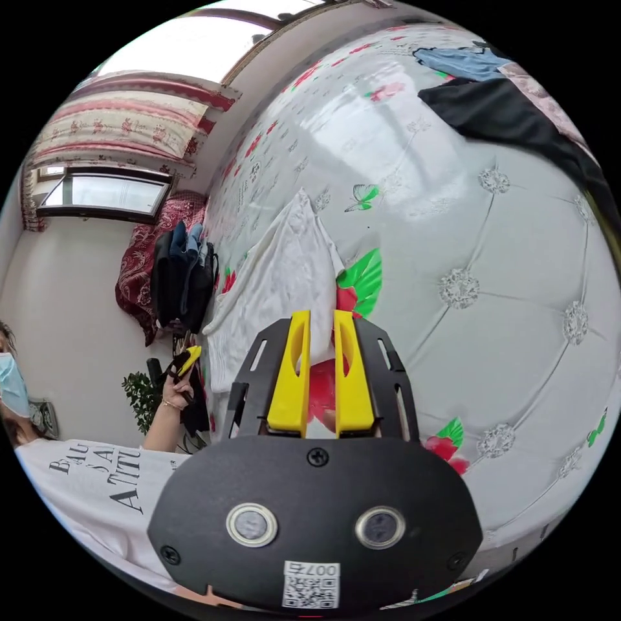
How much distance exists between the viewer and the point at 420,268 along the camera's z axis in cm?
16.9

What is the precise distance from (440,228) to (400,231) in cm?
4.7

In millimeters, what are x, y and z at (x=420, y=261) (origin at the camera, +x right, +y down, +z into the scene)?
(121, -60, 169)

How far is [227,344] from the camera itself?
0.56 m

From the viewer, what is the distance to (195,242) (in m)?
0.68

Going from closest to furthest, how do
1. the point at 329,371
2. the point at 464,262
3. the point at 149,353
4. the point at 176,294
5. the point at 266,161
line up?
the point at 464,262 < the point at 329,371 < the point at 266,161 < the point at 176,294 < the point at 149,353

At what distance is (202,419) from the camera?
747 mm

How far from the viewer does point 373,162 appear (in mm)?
212

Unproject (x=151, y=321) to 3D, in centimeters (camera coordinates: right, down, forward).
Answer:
(-137.6, 3.4, 125.3)

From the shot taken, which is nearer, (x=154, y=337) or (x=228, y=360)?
(x=228, y=360)

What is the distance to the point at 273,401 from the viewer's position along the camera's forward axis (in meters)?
0.07

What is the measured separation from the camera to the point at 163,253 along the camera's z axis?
541 mm

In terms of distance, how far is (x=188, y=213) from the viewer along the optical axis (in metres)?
1.32

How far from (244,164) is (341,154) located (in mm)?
826

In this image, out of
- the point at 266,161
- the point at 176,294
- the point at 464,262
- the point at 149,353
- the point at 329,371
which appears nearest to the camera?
the point at 464,262

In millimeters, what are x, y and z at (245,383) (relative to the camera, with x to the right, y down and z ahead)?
(-28, 29, 75)

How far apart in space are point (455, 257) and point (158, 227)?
1.93 meters

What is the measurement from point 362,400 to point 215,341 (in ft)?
2.32

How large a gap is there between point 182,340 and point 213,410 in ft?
2.28

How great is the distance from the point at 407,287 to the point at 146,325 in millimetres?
1881

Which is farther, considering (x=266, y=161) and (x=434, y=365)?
(x=266, y=161)

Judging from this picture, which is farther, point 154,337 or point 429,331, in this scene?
point 154,337

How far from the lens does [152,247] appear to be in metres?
1.12
